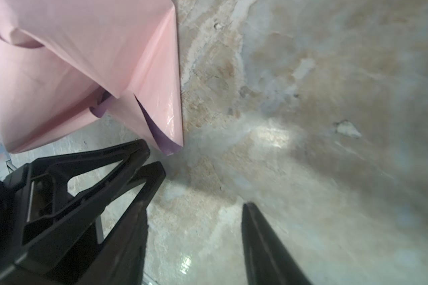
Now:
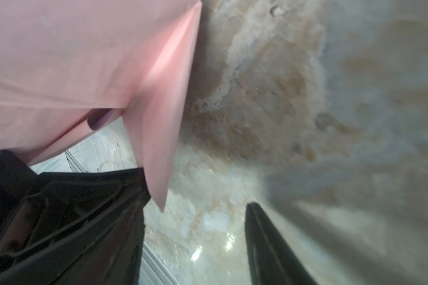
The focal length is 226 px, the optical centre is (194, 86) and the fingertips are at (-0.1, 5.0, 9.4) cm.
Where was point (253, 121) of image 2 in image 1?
[204, 98]
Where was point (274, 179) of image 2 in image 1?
[218, 137]
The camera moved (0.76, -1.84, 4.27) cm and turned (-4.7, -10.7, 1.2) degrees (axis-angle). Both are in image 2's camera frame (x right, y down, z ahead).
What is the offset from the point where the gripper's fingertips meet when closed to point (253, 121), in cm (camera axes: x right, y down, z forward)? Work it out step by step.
In image 1: (204, 98)
Lens distortion: small
Without the rotation = (204, 98) rotated by (4.7, 10.7, -1.2) degrees = (247, 79)
Parallax in y = 79 - 121 = -42 px
Pixels from centre = 79 - 86 = -7 px
Depth = (focal length · move down - pixels from centre · move ahead) / parallax = (226 · (-1.84) - (-7) · 4.27) / (-42) = (-415.84 - (-29.89)) / (-42) = -385.95 / (-42) = 9.2 cm
Right of the camera = (x - centre x) · depth / focal length = (253 - 194) · 9.2 / 226 = 2.4 cm
Down from the camera = (y - centre y) · depth / focal length = (121 - 86) · 9.2 / 226 = 1.4 cm
Offset = (right, down, depth) - fingertips = (2.4, 1.4, 9.2) - (-0.1, 5.0, 9.4) = (2.5, -3.6, -0.2) cm
Is that point where the fingertips would close? no
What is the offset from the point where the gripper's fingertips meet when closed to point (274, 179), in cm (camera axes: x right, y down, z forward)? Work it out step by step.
In image 1: (218, 137)
Lens distortion: small
Without the rotation = (218, 137) rotated by (4.7, 10.7, -1.2) degrees = (262, 118)
Parallax in y = 118 - 179 = -61 px
Pixels from centre = 118 - 86 = 32 px
Depth = (focal length · move down - pixels from centre · move ahead) / parallax = (226 · (-1.84) - 32 · 4.27) / (-61) = (-415.84 - 136.64) / (-61) = -552.48 / (-61) = 9.1 cm
Right of the camera ≈ 3.2 cm
Down from the camera ≈ 3.5 cm
Offset = (right, down, depth) - fingertips = (3.2, 3.5, 9.1) - (-0.1, 5.0, 9.4) = (3.3, -1.5, -0.3) cm
Is that point where the fingertips would close? maybe
